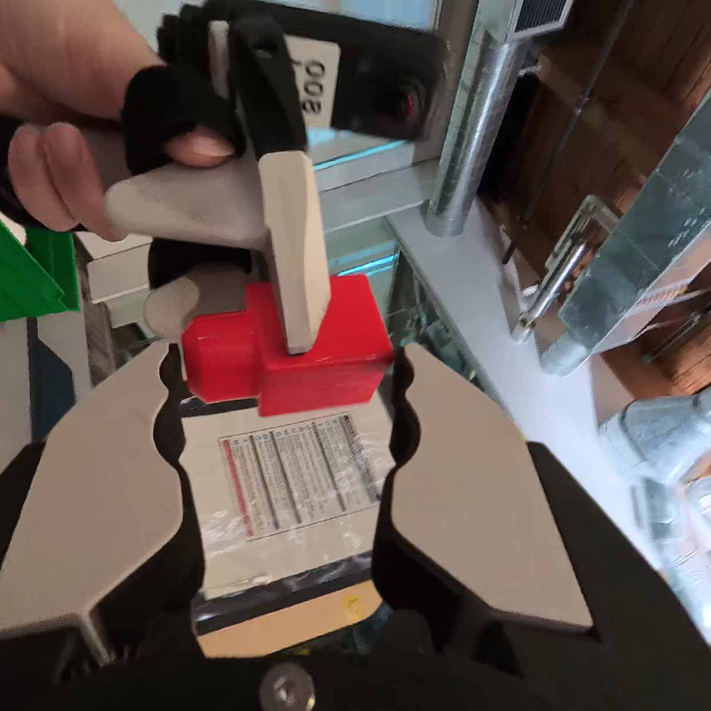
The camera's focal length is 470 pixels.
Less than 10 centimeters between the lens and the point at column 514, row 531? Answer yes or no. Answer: yes
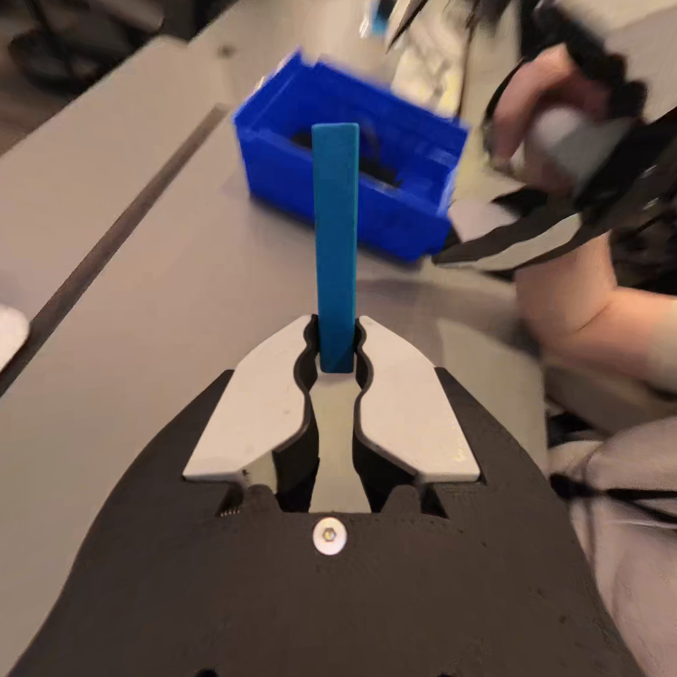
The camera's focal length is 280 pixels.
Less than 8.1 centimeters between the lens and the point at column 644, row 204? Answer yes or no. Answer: no
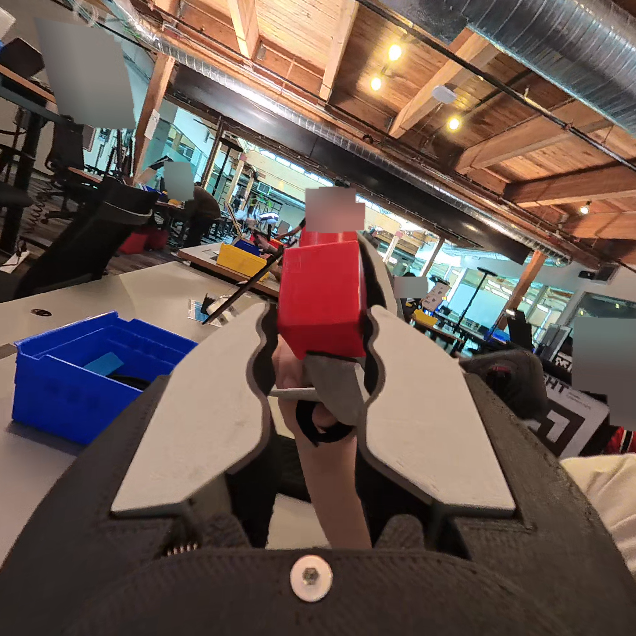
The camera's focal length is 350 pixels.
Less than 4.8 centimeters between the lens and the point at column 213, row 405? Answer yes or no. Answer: no
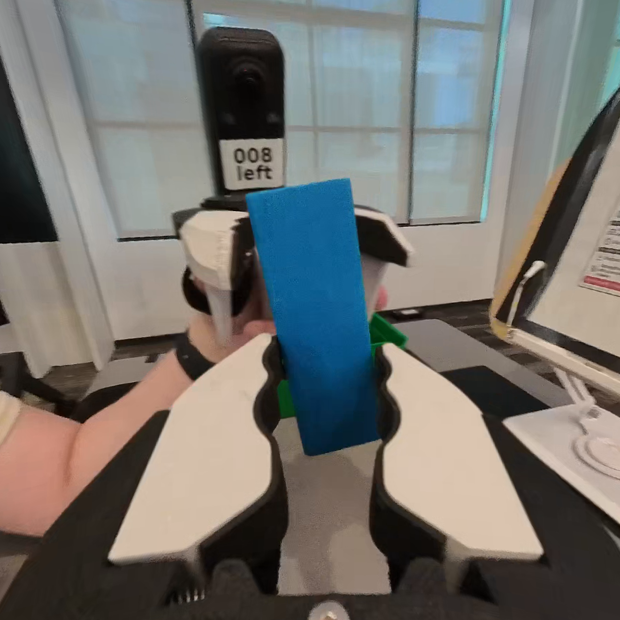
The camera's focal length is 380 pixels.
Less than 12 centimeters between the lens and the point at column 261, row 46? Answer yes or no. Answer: no
